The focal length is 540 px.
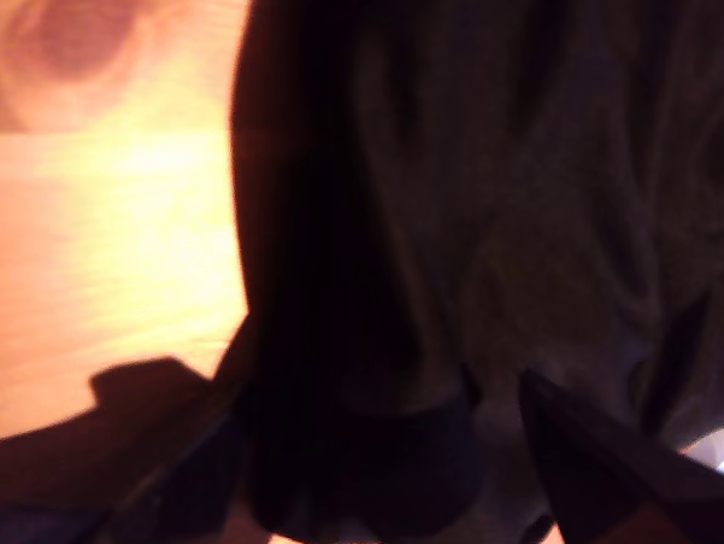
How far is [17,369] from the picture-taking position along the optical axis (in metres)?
0.104

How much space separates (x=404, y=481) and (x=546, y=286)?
7.4cm

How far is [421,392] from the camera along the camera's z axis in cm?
11.6

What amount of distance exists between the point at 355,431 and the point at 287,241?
0.149ft

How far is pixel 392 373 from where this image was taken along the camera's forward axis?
4.60 inches

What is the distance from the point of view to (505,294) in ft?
0.501

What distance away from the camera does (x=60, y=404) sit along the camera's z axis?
109 mm

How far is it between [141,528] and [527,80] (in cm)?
12.9

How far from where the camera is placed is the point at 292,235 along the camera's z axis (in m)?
0.125

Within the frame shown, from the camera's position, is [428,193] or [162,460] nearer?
[162,460]

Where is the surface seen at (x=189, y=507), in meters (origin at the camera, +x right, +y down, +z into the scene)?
(-0.028, 0.039, 0.090)

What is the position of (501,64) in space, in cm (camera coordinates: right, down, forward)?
(3.4, -5.1, 13.3)

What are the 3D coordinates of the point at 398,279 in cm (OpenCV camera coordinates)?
(0.8, 0.2, 11.3)

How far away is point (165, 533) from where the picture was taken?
8.3cm

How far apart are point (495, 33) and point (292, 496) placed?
0.390 ft

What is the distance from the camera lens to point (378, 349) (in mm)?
117

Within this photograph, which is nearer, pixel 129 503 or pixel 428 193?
pixel 129 503

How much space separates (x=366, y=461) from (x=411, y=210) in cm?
5.7

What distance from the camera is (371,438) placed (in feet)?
0.395

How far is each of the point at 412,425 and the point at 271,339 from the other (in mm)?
39

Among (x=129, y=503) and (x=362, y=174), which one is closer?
(x=129, y=503)
